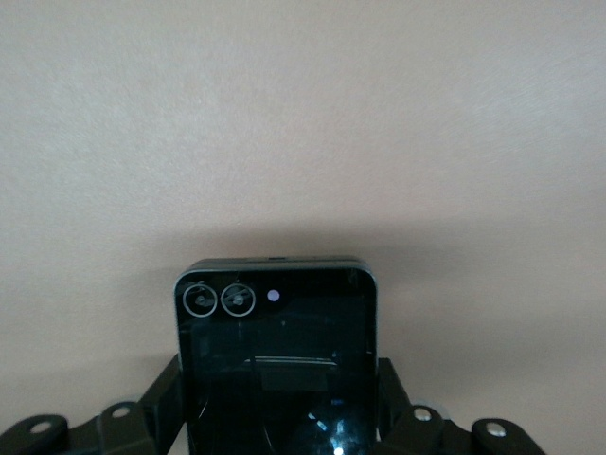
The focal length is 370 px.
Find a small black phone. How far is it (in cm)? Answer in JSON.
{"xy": [278, 331], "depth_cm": 12.8}
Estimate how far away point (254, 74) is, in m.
0.165
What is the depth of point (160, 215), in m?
0.166
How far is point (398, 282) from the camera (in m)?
0.185
